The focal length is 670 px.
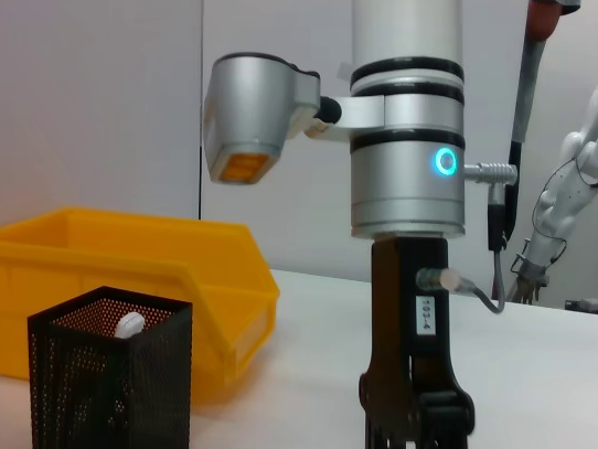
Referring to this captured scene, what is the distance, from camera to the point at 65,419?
40.1 centimetres

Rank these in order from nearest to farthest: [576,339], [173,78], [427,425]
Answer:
[427,425] → [576,339] → [173,78]

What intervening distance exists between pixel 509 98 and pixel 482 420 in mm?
432

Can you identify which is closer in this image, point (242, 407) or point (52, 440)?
point (52, 440)

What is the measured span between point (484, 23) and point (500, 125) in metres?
0.120

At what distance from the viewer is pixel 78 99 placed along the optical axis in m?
0.659

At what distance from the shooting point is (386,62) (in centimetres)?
33.2

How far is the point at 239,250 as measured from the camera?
615mm

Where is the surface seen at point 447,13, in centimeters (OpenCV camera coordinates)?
(7.3, -10.4, 33.6)

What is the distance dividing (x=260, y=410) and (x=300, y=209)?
0.411 meters

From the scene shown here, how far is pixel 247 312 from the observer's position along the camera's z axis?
2.014 feet

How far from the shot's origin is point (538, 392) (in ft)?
1.913

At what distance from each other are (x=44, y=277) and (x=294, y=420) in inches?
8.67

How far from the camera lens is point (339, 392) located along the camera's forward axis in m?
0.564

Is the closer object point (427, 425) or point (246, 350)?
point (427, 425)

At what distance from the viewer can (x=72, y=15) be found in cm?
63.9

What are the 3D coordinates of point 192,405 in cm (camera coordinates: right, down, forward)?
(-8.4, 14.4, 53.1)

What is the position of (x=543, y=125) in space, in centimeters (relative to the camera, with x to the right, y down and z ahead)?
(89.5, -36.4, 248.4)

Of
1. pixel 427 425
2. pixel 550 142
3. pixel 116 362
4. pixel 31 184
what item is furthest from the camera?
pixel 550 142

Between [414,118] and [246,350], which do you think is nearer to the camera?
[414,118]

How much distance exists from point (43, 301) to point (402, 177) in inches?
12.95

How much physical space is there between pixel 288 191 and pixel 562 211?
50.46 inches

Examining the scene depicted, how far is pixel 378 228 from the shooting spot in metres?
0.330
